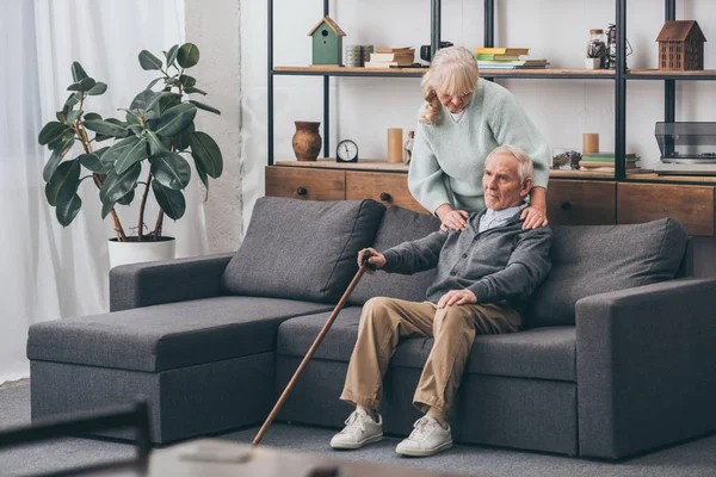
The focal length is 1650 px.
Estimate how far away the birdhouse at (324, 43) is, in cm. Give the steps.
Edges: (327, 15), (327, 65)
Physical span ≈ 22.3 cm
Span in pixels = 65 − 15 = 50 px
Depth = focal length × physical span ÷ span in pixels = 1650 × 22.3 ÷ 50 = 735.9 cm
